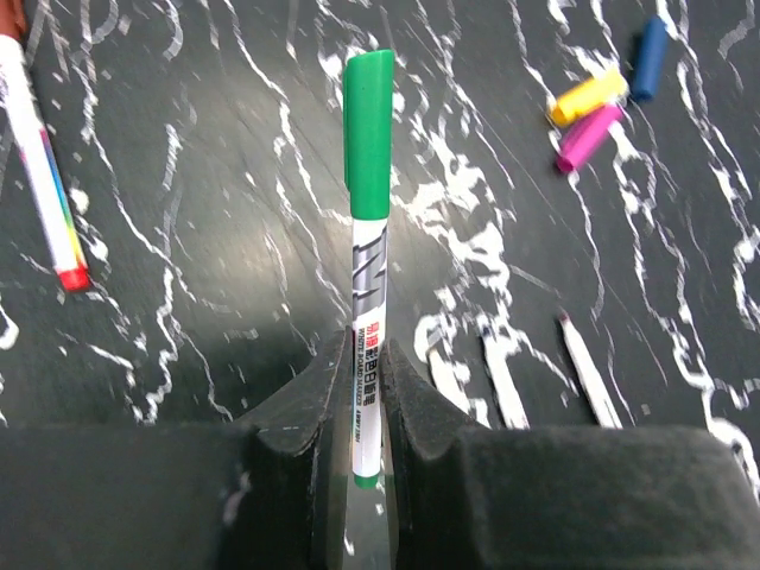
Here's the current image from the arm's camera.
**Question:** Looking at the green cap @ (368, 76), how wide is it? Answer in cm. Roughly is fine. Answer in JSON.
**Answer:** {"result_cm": 1}

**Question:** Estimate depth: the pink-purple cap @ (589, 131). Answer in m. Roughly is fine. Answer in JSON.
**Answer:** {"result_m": 0.23}

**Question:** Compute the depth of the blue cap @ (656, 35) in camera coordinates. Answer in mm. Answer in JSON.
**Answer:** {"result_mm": 244}

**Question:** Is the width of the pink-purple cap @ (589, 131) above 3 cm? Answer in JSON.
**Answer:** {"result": false}

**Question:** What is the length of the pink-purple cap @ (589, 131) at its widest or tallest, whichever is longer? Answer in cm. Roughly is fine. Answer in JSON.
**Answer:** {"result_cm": 4}

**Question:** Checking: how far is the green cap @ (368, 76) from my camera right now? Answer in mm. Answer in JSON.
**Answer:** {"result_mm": 109}

